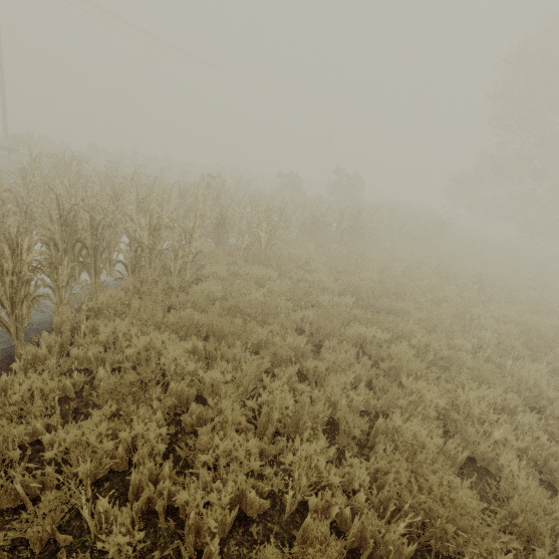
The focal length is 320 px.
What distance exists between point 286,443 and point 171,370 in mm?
1725

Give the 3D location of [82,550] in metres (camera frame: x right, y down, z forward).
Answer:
(-1.58, 2.16, 2.59)

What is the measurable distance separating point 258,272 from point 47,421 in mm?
5159

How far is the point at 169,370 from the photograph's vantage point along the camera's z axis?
433cm

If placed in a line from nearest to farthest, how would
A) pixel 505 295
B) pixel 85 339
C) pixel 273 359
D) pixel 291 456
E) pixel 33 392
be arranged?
pixel 291 456 < pixel 33 392 < pixel 85 339 < pixel 273 359 < pixel 505 295

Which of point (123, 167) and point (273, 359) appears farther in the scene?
point (123, 167)

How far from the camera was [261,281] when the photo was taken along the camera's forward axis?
8299 mm

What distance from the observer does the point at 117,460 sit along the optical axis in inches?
125

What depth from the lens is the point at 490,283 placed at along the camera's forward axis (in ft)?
40.0

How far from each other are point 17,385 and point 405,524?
13.4 ft

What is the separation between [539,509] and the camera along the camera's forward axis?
10.8ft

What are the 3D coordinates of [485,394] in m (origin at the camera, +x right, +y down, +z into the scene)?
(3.06, 1.71, 4.97)

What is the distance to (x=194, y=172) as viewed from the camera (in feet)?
90.6

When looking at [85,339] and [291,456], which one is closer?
[291,456]

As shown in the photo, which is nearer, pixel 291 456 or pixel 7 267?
pixel 291 456

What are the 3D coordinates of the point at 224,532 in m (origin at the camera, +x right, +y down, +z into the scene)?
(-0.49, 2.20, 2.87)

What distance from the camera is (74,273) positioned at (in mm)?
6707

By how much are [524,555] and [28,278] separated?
6998 millimetres

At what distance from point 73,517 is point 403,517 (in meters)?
2.92

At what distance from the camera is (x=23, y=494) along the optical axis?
261 centimetres

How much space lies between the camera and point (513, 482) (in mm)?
3890

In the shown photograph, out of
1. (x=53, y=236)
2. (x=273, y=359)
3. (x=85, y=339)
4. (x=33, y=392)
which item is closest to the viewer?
(x=33, y=392)
